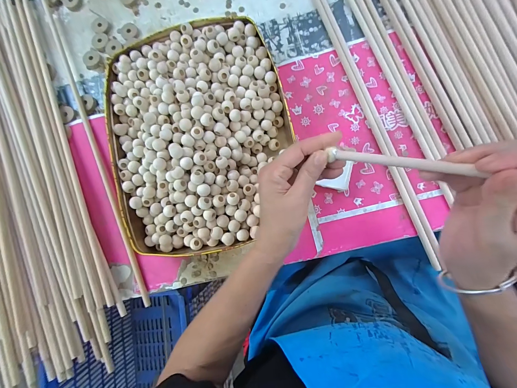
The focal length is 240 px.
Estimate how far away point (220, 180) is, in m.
0.366
